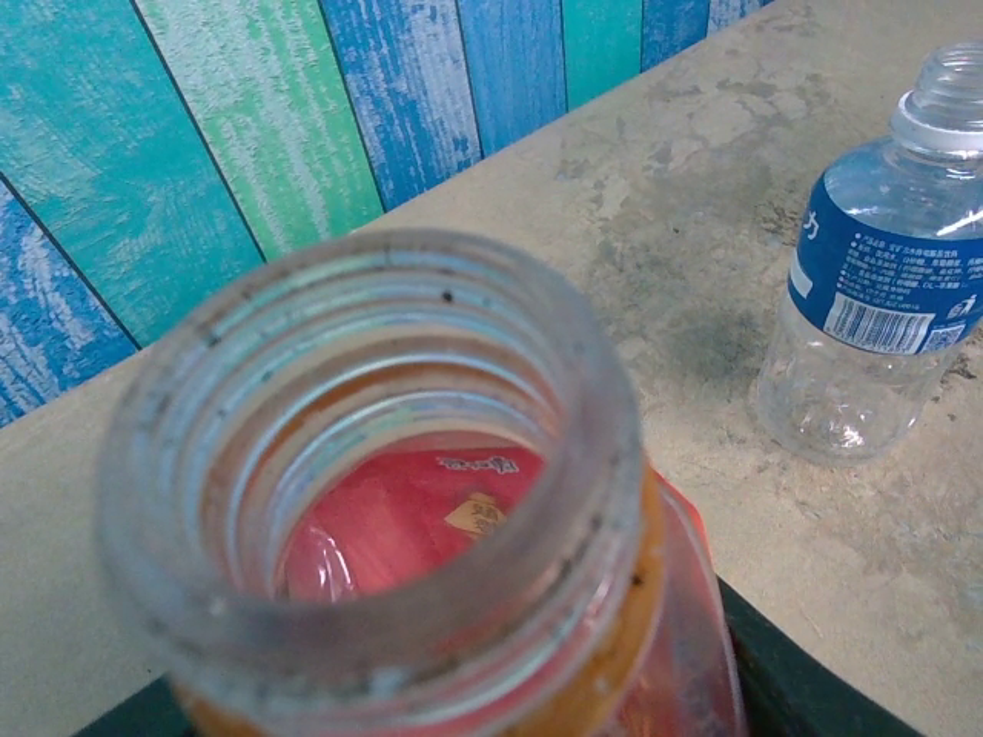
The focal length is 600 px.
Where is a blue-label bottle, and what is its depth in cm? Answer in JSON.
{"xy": [876, 292], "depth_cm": 19.1}
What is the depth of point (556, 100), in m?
0.500
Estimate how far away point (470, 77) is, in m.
0.435
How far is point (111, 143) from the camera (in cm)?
31.3
